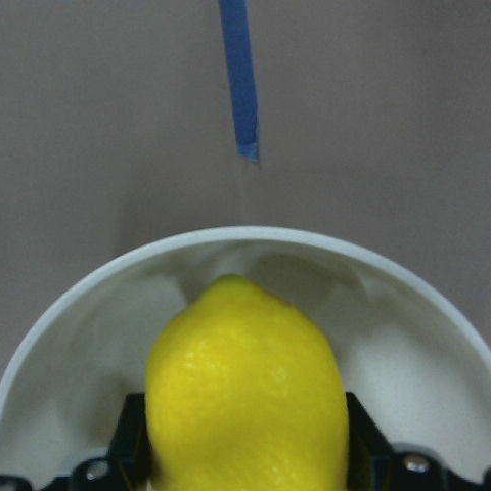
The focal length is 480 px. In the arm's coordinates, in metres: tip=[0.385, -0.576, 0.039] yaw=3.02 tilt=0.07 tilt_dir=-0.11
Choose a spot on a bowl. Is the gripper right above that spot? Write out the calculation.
Bowl: pixel (79, 308)
Where the gripper would land: (239, 416)
Error right in the picture ≈ -0.058 m
Error up in the picture ≈ 0.034 m
Picture right, in the arm's axes = (cos(yaw), sin(yaw)) = (cos(3.02), sin(3.02)) = (-0.993, 0.121)
Picture up, in the arm's axes = (-sin(yaw), cos(yaw)) = (-0.121, -0.993)
Move = error right × picture right + error up × picture up = -0.058 × (-0.993, 0.121) + 0.034 × (-0.121, -0.993) = (0.053, -0.041) m
Target = tip + move = (0.385, -0.576) + (0.053, -0.041) = (0.438, -0.617) m
Distance to move = √(0.053² + (-0.041)²) = 0.067 m
Lined up (within 0.02 m)? 0.067 ≥ 0.02, so no
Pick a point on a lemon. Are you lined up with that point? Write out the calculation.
Lemon: pixel (243, 388)
Where the gripper would land: (239, 416)
Error right in the picture ≈ 0.001 m
Error up in the picture ≈ 0.022 m
Picture right, in the arm's axes = (cos(yaw), sin(yaw)) = (cos(3.02), sin(3.02)) = (-0.993, 0.121)
Picture up, in the arm's axes = (-sin(yaw), cos(yaw)) = (-0.121, -0.993)
Move = error right × picture right + error up × picture up = 0.001 × (-0.993, 0.121) + 0.022 × (-0.121, -0.993) = (-0.004, -0.022) m
Target = tip + move = (0.385, -0.576) + (-0.004, -0.022) = (0.381, -0.598) m
Distance to move = √((-0.004)² + (-0.022)²) = 0.022 m
Lined up (within 0.02 m)? 0.022 ≥ 0.02, so no
